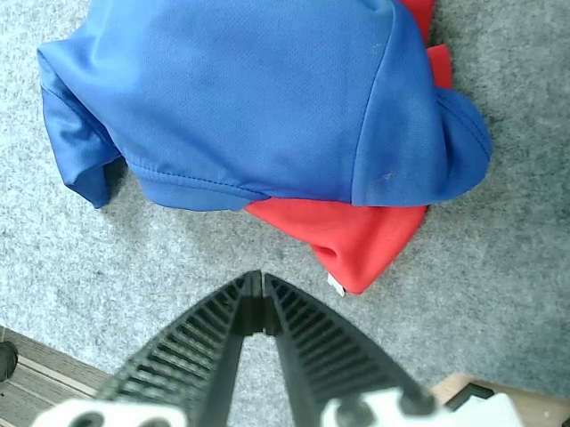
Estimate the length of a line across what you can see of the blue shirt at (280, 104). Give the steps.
Actual size ≈ 26.8 cm
Edges: (44, 104), (472, 104)
Size in the image = 472 - 44 = 428 px
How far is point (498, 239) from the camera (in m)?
0.235
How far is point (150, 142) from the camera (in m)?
0.225
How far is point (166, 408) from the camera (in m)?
0.072
